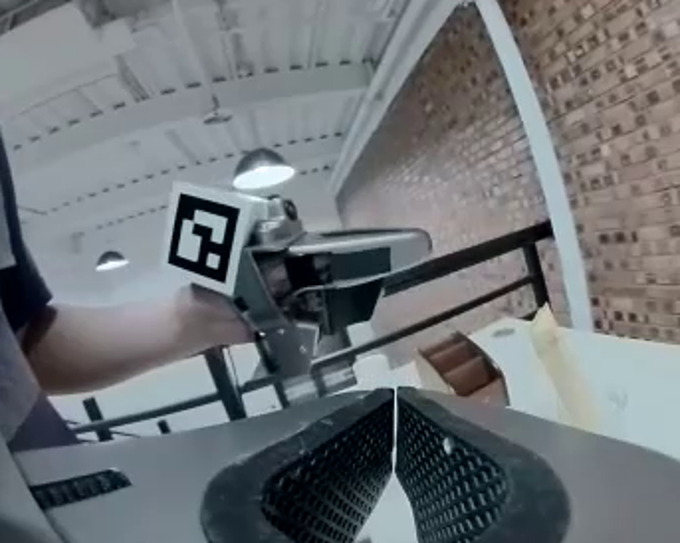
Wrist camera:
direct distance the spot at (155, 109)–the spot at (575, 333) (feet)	11
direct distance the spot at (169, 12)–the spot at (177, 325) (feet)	7
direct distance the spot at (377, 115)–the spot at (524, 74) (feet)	7
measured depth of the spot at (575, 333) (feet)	2
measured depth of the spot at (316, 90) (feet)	8
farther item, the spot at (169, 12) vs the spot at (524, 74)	spot at (169, 12)
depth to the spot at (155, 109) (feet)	8
